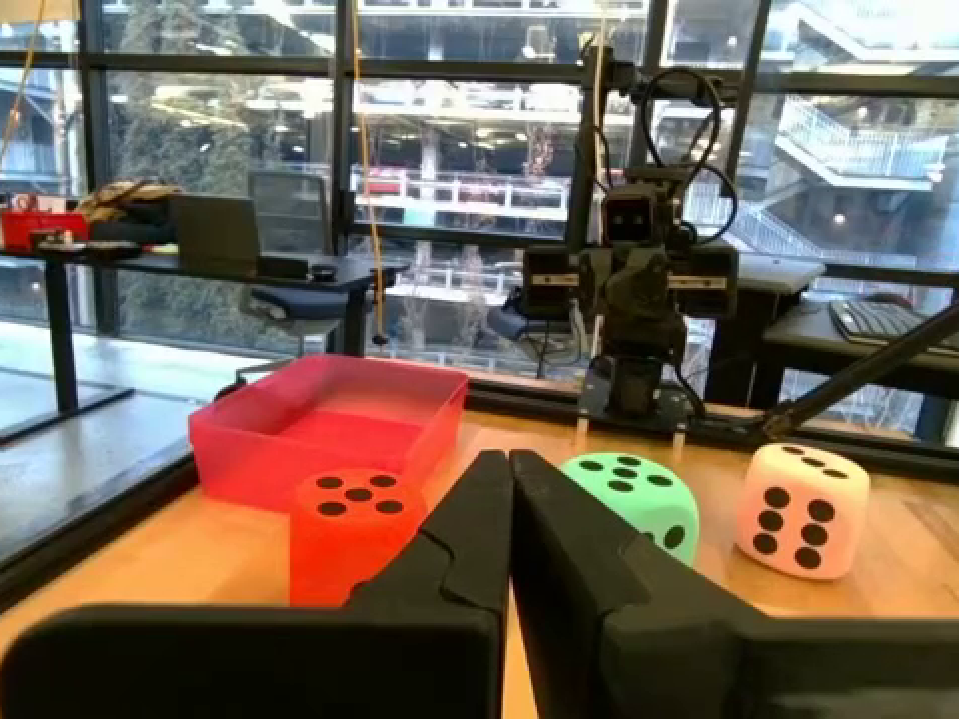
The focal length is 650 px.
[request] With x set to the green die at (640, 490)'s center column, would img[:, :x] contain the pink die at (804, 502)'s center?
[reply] no
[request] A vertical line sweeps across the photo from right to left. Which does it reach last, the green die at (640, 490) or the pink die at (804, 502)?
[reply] the green die
